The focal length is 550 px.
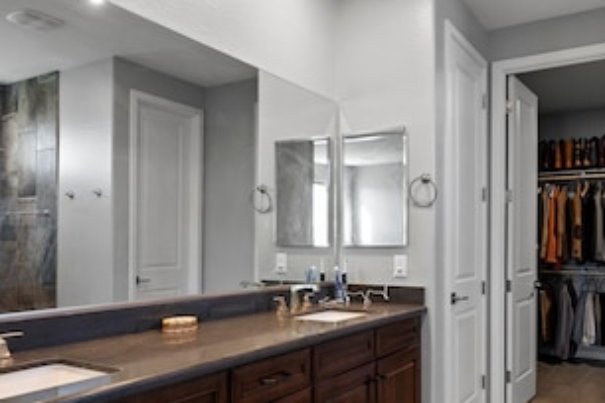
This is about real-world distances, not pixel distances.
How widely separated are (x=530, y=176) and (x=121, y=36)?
126 inches

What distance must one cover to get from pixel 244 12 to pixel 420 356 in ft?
6.32

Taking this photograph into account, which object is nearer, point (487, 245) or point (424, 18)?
point (424, 18)

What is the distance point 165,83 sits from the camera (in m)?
2.34

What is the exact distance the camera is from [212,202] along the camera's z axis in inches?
99.0

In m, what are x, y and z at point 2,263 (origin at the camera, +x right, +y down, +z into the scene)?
(-0.92, 0.20, 1.74)

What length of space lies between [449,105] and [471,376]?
5.51 ft

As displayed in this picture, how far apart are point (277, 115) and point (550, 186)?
12.1 feet

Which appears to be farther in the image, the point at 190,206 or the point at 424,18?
the point at 424,18

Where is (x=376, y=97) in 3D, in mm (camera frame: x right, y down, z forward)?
(429, -574, 3165)

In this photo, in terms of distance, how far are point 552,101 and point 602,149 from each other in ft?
2.21

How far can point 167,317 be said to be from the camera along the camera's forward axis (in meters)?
2.17

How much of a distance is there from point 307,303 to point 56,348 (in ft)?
4.59

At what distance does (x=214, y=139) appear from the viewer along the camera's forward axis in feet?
8.31

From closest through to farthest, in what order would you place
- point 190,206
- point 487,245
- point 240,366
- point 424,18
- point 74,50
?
point 240,366
point 74,50
point 190,206
point 424,18
point 487,245

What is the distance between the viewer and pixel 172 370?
4.62ft

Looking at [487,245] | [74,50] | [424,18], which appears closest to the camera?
[74,50]

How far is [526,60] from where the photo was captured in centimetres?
374

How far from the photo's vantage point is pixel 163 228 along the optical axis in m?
2.28

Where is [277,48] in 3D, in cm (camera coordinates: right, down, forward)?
(-12, -76, 288)

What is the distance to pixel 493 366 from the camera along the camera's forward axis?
11.8ft

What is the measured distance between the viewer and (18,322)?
1.70 m

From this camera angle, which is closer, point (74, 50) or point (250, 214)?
point (74, 50)
